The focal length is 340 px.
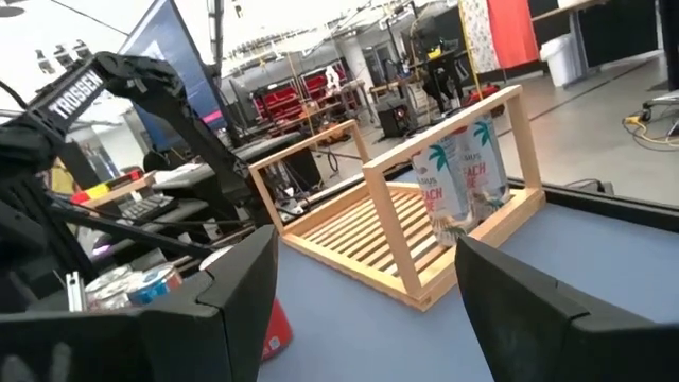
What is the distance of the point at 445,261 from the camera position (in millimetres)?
385

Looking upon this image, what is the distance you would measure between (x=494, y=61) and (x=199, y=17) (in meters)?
4.330

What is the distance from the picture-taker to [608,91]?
12.939 feet

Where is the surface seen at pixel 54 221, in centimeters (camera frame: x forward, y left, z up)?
(64.0, 54.4, -4.9)

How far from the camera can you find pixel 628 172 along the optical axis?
2221mm

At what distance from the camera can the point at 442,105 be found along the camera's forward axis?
4849mm

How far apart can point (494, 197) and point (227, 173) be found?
20.14 inches

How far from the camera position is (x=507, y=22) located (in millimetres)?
5136

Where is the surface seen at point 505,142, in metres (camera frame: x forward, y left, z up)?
(3.536, -1.665, 0.538)

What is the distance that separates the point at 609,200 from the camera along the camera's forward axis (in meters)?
0.401

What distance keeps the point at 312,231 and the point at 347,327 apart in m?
0.321

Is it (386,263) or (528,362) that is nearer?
(528,362)

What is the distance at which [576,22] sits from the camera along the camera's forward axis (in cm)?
473.5

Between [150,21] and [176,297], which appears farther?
[150,21]

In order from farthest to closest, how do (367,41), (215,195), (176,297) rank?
(367,41) → (215,195) → (176,297)

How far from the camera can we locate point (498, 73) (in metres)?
5.756

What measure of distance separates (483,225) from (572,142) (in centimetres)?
321.3

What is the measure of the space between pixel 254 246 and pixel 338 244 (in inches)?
20.29

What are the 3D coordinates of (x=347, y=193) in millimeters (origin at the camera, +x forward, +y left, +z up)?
(762, -8, 3)

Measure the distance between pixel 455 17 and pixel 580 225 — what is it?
557.6 centimetres

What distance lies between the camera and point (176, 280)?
37.2 cm

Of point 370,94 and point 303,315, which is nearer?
point 303,315

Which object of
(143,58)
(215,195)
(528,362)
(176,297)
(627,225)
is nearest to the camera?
(176,297)
